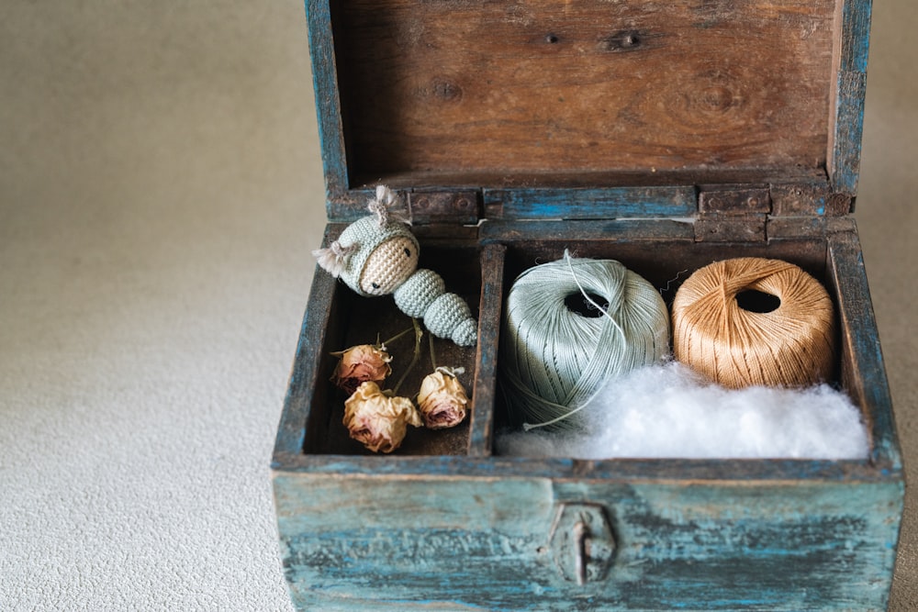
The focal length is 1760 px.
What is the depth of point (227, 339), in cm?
109.1
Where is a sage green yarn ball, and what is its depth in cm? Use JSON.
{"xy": [573, 338], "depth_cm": 85.4}
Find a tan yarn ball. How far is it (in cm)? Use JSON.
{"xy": [751, 330], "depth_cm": 84.3}
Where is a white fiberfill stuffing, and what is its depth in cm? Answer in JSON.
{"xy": [700, 422], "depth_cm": 79.9}
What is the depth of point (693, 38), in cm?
89.6
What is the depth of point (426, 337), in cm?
90.4
